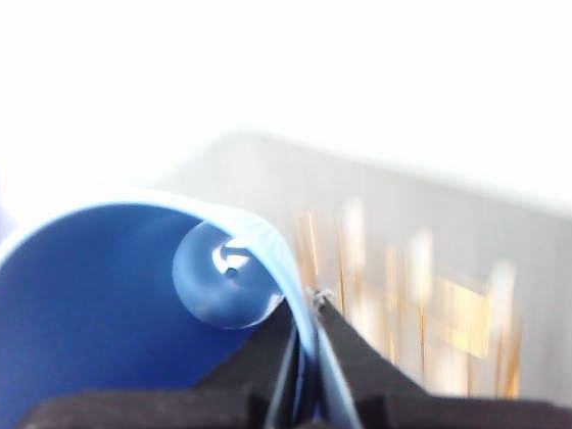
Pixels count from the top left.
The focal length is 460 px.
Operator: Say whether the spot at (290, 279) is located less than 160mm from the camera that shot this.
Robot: yes
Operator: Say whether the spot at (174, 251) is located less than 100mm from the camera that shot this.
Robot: no
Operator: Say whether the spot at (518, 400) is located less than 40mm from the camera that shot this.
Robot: no
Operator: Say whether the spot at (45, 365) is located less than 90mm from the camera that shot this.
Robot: no
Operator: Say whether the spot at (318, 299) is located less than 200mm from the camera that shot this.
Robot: yes
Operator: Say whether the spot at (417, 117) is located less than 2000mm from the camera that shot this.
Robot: yes
